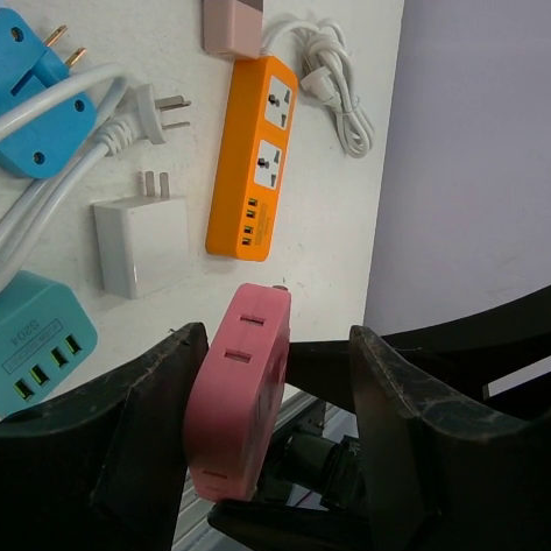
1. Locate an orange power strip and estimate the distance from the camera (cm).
(x=255, y=157), 35.2 cm
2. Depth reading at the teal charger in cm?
From where the picture was taken, the teal charger is about 21.3 cm away.
